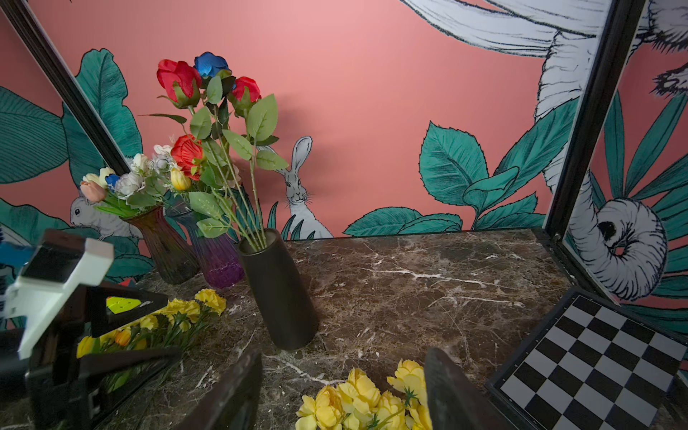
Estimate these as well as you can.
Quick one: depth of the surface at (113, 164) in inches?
28.6
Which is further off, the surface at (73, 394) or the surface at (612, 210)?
surface at (612, 210)
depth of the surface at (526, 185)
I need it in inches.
23.2
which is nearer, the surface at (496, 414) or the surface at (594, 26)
surface at (496, 414)
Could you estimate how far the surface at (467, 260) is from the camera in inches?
22.0
